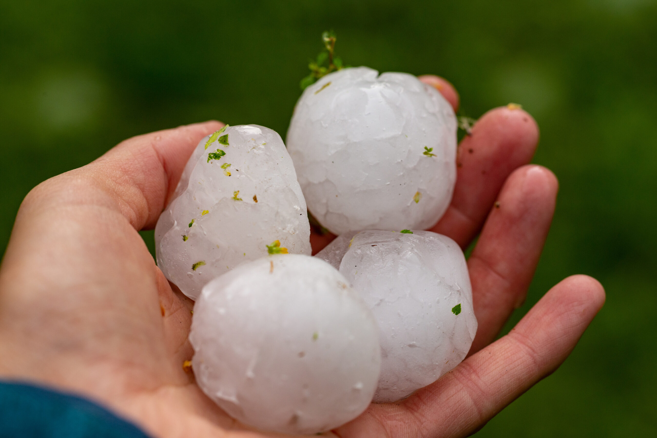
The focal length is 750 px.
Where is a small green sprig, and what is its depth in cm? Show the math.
Location: (323, 61)
Opposite edges: (304, 89), (336, 37)
Apparent size = sqrt((336 - 304)^2 + (89 - 37)^2) = 61 px
Real size: about 1.8 cm
Distance from the camera = focal length * real size / apparent size = 750 * 1.8 / 61 = 22.1 cm
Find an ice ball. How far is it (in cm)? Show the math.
Location: (231, 207)
Opposite edges: (169, 280), (284, 144)
Apparent size = sqrt((284 - 169)^2 + (280 - 144)^2) = 178 px
Real size: about 4.2 cm
Distance from the camera = focal length * real size / apparent size = 750 * 4.2 / 178 = 17.7 cm
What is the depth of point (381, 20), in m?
0.288
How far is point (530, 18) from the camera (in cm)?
29.0
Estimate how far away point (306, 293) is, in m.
0.157
